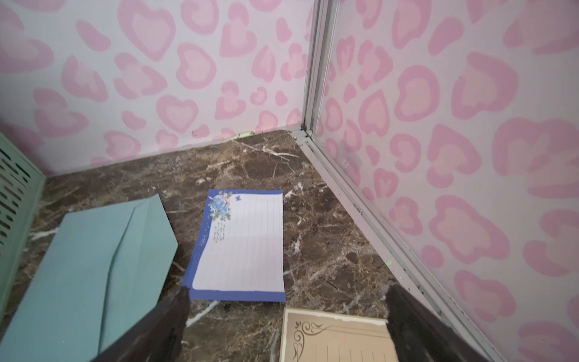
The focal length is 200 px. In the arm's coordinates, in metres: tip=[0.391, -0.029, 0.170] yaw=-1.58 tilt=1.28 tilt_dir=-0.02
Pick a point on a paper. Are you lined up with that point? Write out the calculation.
Paper: at (236, 264)
Where the gripper would land if lowered straight down: (280, 360)
Error right in the picture ≈ -0.059 m
Error up in the picture ≈ 0.085 m
Picture right, in the arm's axes = (cos(yaw), sin(yaw)) = (cos(-1.58), sin(-1.58)) = (-0.009, -1.000)
Picture up, in the arm's axes = (-sin(yaw), cos(yaw)) = (1.000, -0.009)
Move = error right × picture right + error up × picture up = -0.059 × (-0.009, -1.000) + 0.085 × (1.000, -0.009) = (0.086, 0.058) m
Goal = tip + move = (0.391, -0.029) + (0.086, 0.058) = (0.477, 0.029) m
Length of the move = √(0.086² + 0.058²) = 0.104 m
Lined up (within 0.02 m)? 0.104 ≥ 0.02, so no
